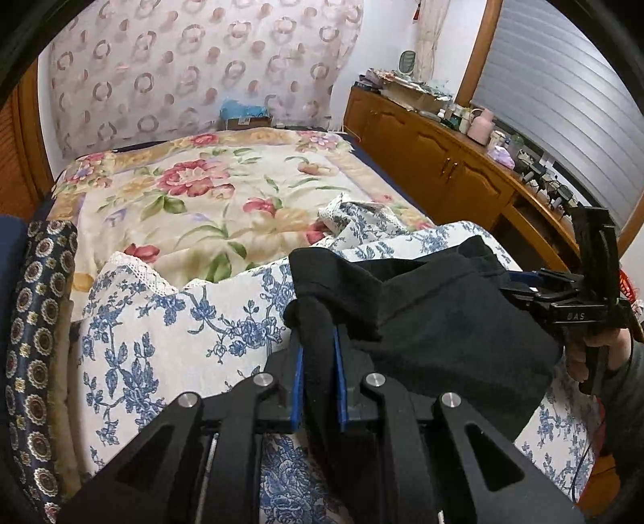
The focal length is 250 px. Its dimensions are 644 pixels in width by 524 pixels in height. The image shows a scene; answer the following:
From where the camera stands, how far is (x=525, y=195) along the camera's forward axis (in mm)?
805

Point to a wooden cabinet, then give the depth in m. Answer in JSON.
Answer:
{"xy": [435, 161], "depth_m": 1.227}

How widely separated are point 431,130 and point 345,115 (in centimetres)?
92.5

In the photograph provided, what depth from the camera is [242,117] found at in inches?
53.16

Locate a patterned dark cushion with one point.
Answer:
[36, 323]

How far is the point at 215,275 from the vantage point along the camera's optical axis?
19.58 inches

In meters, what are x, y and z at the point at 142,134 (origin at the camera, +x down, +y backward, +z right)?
(-0.921, -1.194, -1.216)

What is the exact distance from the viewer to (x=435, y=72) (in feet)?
4.229

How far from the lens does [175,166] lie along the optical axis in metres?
0.759

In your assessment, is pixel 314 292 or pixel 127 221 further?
pixel 127 221

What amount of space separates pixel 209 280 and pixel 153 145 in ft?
2.748

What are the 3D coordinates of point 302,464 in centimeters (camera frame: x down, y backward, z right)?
(11.1, -10.9, -1.0)

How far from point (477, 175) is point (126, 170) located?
5.257ft

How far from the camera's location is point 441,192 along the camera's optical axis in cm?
125.5

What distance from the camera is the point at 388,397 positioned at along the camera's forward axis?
0.066 meters

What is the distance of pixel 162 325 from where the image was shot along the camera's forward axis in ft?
0.478

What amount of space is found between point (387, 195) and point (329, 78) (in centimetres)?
131.7

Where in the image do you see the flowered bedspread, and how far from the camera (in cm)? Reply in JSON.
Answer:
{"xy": [201, 190], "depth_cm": 68.5}

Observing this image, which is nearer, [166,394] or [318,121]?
[166,394]

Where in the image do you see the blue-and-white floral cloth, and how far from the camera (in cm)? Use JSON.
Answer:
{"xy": [169, 319], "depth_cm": 15.1}

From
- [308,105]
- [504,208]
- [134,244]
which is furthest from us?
[308,105]

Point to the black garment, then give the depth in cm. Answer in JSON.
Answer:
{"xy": [435, 323], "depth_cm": 13.1}
